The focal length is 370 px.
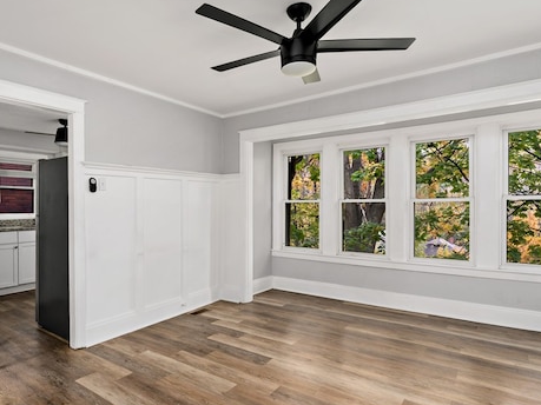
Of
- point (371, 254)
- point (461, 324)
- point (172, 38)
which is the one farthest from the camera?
point (371, 254)

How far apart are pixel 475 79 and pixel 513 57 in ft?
1.04

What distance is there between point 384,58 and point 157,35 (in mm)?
2054

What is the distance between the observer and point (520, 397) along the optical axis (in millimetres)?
2793

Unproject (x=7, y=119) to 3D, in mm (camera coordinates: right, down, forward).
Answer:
(-3894, -1232, 5163)

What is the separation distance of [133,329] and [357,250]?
339 cm

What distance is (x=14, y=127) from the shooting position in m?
5.68

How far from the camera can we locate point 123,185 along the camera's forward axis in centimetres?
393

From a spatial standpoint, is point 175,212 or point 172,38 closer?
point 172,38

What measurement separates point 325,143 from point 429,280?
242 cm

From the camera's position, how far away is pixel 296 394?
8.90 ft

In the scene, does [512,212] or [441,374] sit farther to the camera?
[512,212]

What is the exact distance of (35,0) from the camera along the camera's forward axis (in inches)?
92.9

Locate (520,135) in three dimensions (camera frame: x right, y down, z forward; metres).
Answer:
(2.90, -0.77, 4.66)

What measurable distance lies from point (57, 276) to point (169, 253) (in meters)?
1.28

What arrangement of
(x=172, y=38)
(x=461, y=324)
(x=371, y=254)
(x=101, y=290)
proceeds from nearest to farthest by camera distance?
(x=172, y=38), (x=101, y=290), (x=461, y=324), (x=371, y=254)

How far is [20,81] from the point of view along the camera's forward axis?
307cm

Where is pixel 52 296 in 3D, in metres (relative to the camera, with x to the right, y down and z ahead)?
(-2.39, 1.03, 3.80)

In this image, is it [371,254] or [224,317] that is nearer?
[224,317]

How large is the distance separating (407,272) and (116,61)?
4.36 meters

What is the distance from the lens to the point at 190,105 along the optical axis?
4.84 meters

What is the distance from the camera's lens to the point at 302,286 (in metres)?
5.92

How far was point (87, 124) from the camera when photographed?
361 cm
